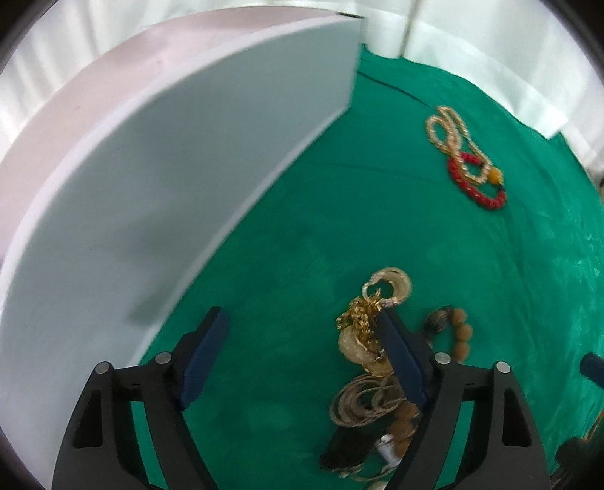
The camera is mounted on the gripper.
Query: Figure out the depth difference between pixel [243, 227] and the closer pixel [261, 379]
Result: Close to 1.4 inches.
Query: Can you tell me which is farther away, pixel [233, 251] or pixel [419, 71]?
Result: The more distant is pixel [419, 71].
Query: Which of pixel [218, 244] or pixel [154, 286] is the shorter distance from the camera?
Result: pixel [154, 286]
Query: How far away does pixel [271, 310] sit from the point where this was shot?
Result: It's roughly 4.6 inches from the lens.
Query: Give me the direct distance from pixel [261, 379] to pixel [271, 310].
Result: They're about 1.5 inches apart.
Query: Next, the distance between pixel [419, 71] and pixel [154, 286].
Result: 17.1 inches
